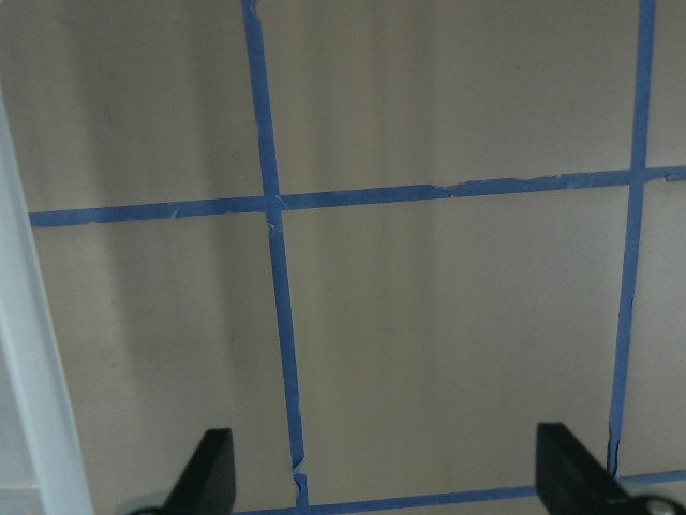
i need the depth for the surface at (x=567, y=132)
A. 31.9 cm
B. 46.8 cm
A
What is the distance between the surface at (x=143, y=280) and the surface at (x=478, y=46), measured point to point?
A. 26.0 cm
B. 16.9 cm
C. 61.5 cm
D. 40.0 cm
A
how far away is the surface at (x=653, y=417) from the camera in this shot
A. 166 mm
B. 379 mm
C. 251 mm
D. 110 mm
B
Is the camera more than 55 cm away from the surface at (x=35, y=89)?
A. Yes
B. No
B
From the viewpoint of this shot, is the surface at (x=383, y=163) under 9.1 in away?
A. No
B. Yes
A
